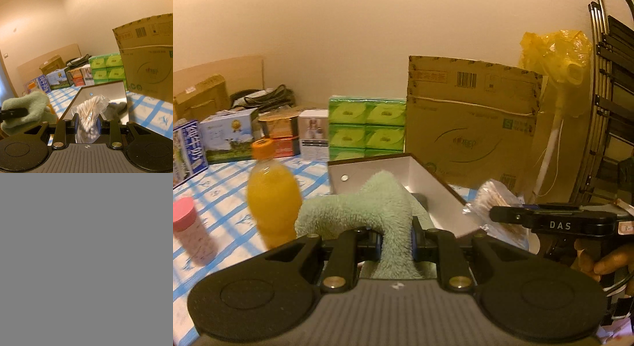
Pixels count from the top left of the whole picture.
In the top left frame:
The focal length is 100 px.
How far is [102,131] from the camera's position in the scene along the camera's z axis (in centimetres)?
9.8

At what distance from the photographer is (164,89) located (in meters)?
0.364

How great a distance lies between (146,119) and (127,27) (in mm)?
434

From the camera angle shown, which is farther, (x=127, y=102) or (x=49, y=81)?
(x=49, y=81)

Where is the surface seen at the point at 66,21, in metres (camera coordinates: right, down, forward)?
(-0.443, -1.416, 1.791)

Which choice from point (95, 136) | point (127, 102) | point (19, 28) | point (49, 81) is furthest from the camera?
point (19, 28)

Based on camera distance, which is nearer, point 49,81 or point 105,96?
point 105,96

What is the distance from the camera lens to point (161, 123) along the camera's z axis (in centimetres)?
28.4

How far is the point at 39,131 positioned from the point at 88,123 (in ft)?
0.259

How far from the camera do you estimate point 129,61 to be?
0.498 metres

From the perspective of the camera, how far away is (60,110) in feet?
2.134

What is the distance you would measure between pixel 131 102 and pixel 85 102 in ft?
1.329

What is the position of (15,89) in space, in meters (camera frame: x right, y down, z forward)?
(-1.365, 0.045, 1.574)

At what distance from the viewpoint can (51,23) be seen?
1670 millimetres

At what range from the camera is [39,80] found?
1034 millimetres

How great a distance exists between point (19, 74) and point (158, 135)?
2.008m

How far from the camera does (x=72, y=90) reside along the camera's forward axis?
0.928m
